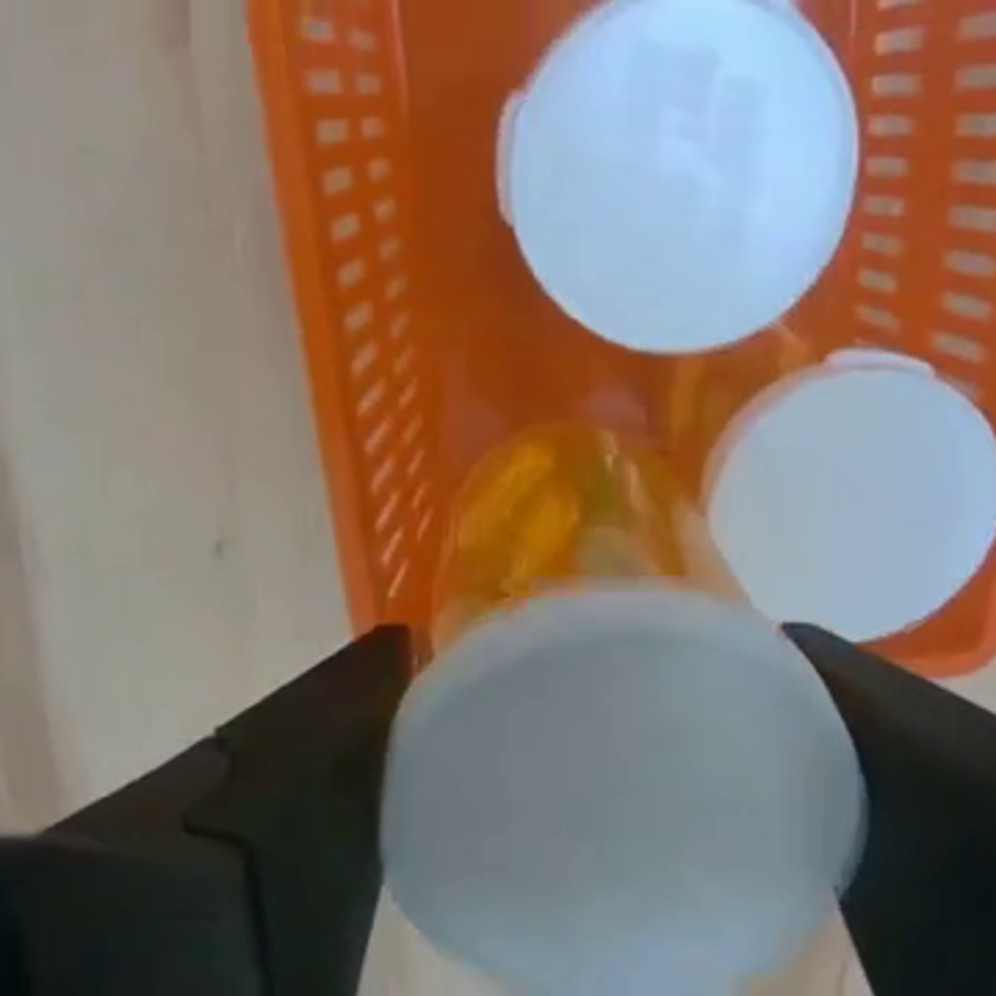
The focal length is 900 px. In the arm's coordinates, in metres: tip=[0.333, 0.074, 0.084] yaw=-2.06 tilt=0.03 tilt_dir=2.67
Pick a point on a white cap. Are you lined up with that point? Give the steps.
White cap: at (626, 778)
Going straight down, the gripper lands at: (597, 654)
Offset right in the picture ≈ -0.001 m
Offset up in the picture ≈ 0.008 m (measured in the arm's xy plane; from this camera angle, the point appears below the landing spot)
Picture right, in the arm's axes = (cos(yaw), sin(yaw)) = (cos(-2.06), sin(-2.06)) = (-0.470, -0.883)
Picture up, in the arm's axes = (-sin(yaw), cos(yaw)) = (0.883, -0.470)
Move = offset right * picture right + offset up * picture up = -0.001 * (-0.470, -0.883) + 0.008 * (0.883, -0.470) = (0.008, -0.003) m
Goal = tip + move = (0.333, 0.074) + (0.008, -0.003) = (0.341, 0.071) m
Length of the move = sqrt(0.008^2 + (-0.003)^2) = 0.009 m
Lined up (within 0.02 m)? 0.009 < 0.02, so yes
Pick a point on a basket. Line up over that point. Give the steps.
Basket: at (455, 361)
Going straight down, the gripper lands at: (597, 654)
Offset right in the picture ≈ -0.023 m
Offset up in the picture ≈ 0.014 m
Picture right, in the arm's axes = (cos(yaw), sin(yaw)) = (cos(-2.06), sin(-2.06)) = (-0.470, -0.883)
Picture up, in the arm's axes = (-sin(yaw), cos(yaw)) = (0.883, -0.470)
Move = offset right * picture right + offset up * picture up = -0.023 * (-0.470, -0.883) + 0.014 * (0.883, -0.470) = (0.023, 0.014) m
Goal = tip + move = (0.333, 0.074) + (0.023, 0.014) = (0.356, 0.088) m
Length of the move = sqrt(0.023^2 + 0.014^2) = 0.027 m
Lined up to begin with (within 0.02 m)? 0.027 >= 0.02, so no
